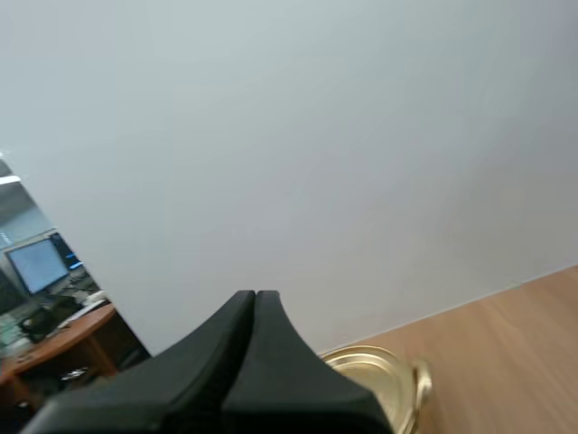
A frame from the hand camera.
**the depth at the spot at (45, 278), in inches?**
It's about 113.8 in away.

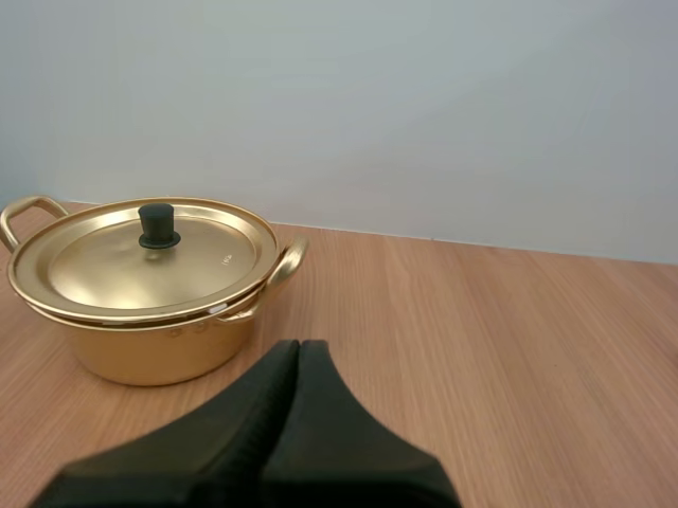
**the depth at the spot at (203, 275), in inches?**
It's about 10.3 in away.

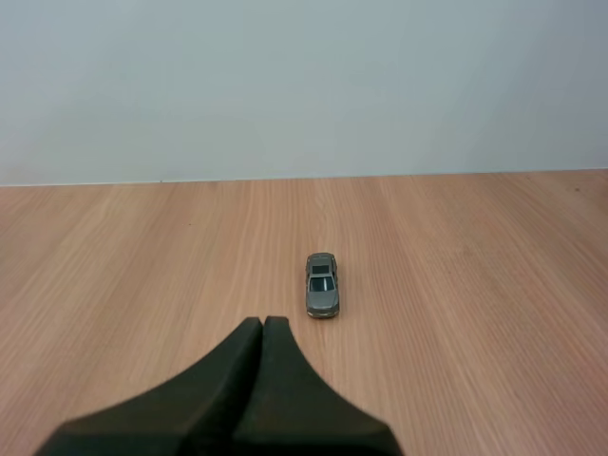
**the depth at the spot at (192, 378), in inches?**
It's about 2.8 in away.

